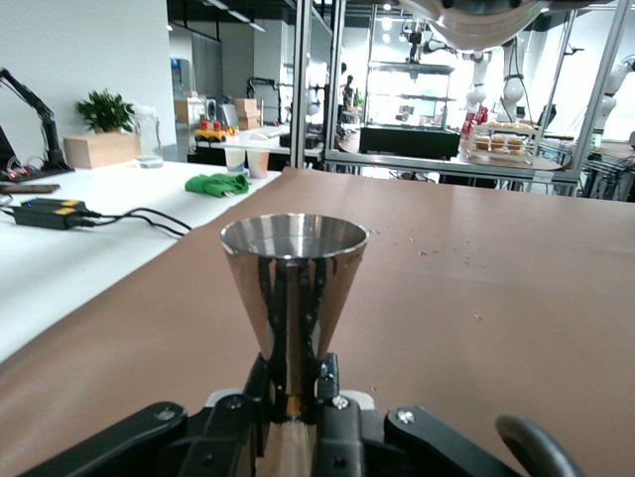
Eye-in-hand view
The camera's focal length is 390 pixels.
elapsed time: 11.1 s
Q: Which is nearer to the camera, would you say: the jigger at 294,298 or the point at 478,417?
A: Between the point at 478,417 and the jigger at 294,298, the nearer to the camera turns out to be the jigger at 294,298.
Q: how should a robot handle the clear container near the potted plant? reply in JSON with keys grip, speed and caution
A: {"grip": "gentle but secure, around the body", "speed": "slow", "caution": "keep it upright and avoid knocking it, since it may be breakable"}
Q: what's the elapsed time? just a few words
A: 11.1 s elapsed
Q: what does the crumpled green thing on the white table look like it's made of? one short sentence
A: It looks like it's made of soft fabric.
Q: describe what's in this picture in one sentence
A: A black gripper holds a shiny metal jigger over a brown-covered table, with a white table to the left and robot arms and metal frames in the background.
